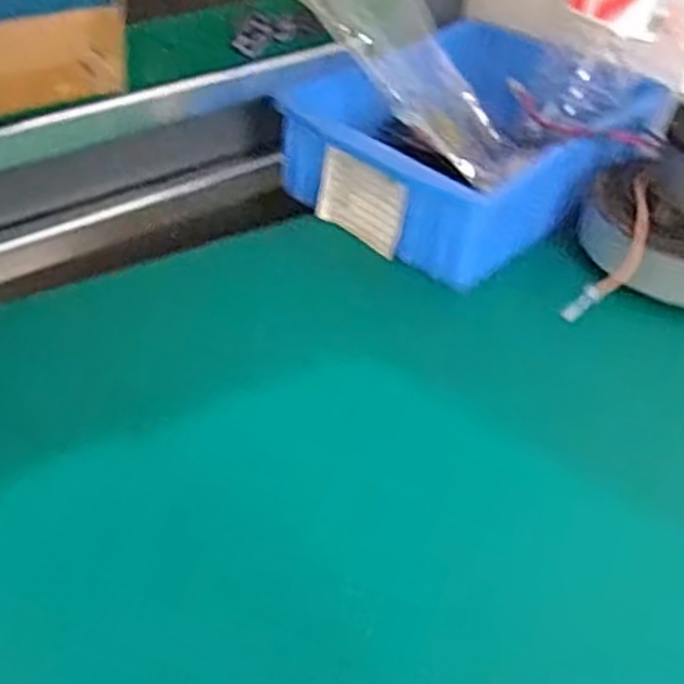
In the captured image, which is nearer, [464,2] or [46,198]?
[46,198]

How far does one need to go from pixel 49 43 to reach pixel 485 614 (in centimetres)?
38.1

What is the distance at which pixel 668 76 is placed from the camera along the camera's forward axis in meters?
0.624

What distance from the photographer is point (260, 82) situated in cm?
60.3

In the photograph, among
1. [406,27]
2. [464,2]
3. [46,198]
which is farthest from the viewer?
[464,2]

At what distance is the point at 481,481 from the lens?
1.819ft

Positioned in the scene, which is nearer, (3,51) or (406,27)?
(3,51)

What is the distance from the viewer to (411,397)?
578 millimetres

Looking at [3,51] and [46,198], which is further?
[46,198]

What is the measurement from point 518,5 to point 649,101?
191mm

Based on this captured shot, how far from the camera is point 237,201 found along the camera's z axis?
65.7cm

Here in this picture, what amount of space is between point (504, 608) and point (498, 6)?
49.9 cm

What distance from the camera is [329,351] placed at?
0.577m

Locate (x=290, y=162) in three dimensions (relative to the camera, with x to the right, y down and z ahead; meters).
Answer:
(-0.035, -0.123, 0.594)

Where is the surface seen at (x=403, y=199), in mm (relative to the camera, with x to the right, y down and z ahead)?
(39, -89, 549)

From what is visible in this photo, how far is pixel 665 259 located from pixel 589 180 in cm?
7.2

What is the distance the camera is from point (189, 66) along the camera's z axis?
573 millimetres

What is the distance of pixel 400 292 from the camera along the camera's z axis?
58.7 cm

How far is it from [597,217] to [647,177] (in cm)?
4.0

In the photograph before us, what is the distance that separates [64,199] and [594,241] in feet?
1.163

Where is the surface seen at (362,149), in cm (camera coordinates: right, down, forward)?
(1.3, -12.2, 55.0)

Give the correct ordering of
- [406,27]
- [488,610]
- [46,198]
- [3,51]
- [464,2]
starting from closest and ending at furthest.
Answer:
[3,51], [488,610], [46,198], [406,27], [464,2]

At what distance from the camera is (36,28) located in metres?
0.387
